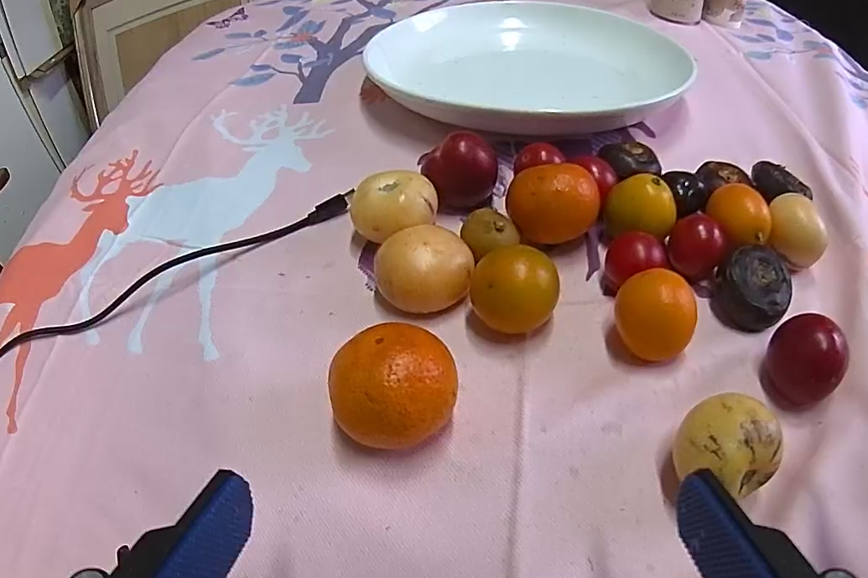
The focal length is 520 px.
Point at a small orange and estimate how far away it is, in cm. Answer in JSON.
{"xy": [654, 304], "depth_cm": 19.3}
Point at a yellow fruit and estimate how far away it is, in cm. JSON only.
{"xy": [421, 266], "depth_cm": 21.7}
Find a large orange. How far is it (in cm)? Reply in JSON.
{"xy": [393, 375], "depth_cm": 16.8}
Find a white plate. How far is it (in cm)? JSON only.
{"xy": [514, 65], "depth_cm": 38.5}
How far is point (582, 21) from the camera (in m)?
0.417
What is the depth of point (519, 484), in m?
0.180
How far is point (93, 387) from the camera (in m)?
0.210
